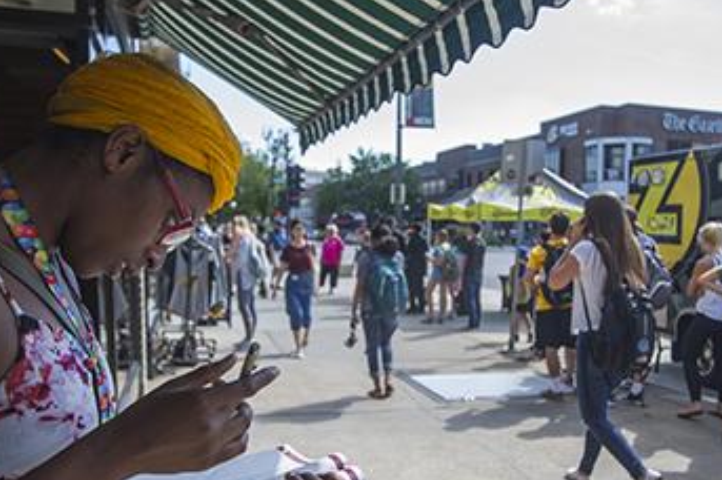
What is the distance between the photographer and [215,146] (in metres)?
1.27

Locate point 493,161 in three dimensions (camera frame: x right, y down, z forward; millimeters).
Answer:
(9745, -5673, 56852)

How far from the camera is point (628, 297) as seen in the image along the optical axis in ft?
15.5

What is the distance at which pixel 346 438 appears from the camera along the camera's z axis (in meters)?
6.34

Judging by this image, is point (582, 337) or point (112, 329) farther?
point (112, 329)

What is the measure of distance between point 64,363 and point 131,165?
1.00ft

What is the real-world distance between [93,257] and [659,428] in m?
6.37

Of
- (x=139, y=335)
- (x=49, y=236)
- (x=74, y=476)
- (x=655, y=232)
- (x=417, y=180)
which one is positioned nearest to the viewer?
(x=74, y=476)

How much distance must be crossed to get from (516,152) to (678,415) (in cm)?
463

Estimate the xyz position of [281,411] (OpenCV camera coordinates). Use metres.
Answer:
(-0.73, 1.60, 7.25)

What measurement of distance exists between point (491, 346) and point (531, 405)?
3.72 metres

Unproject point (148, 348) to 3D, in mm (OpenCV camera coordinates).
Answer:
(-2330, 1218, 8832)

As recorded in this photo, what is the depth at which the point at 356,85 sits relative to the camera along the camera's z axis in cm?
495

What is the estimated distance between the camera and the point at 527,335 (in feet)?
40.6

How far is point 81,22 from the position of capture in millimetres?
5296

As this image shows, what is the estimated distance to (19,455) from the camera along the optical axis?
1.04 m

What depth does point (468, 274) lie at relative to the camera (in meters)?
13.6

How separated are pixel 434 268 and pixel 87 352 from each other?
1310cm

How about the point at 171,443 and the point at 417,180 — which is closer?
the point at 171,443

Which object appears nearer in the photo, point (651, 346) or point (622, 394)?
point (651, 346)

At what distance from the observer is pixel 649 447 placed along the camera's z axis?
6.05 meters

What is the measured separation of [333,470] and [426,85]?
2.97 metres

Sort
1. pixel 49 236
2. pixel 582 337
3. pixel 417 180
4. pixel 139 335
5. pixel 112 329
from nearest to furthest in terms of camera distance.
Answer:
pixel 49 236
pixel 582 337
pixel 112 329
pixel 139 335
pixel 417 180
